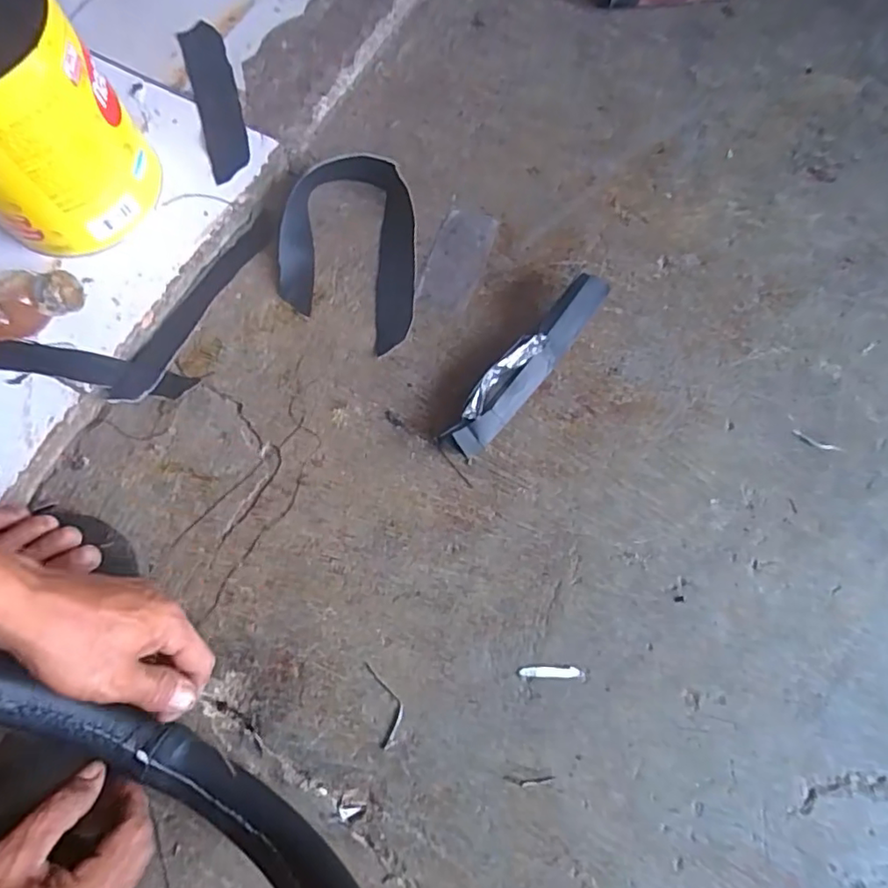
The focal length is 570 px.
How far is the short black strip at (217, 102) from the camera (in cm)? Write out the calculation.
Edges: (196, 24), (235, 174)
Physical size: about 15.6 cm
Size in the image = sqrt((235 - 196)^2 + (174 - 24)^2) = 155 px
Distance = focal length * physical size / size in the image = 570 * 15.6 / 155 = 57.4 cm
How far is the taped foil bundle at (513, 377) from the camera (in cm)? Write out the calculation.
Edges: (600, 277), (453, 448)
Physical size: about 18.7 cm
Size in the image = sqrt((600 - 453)^2 + (448 - 277)^2) = 225 px
Distance = focal length * physical size / size in the image = 570 * 18.7 / 225 = 47.4 cm
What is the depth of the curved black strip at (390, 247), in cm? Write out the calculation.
Edges: (377, 156), (377, 356)
Physical size: about 18.3 cm
Size in the image = 356 - 156 = 200 px
Distance = focal length * physical size / size in the image = 570 * 18.3 / 200 = 52.2 cm
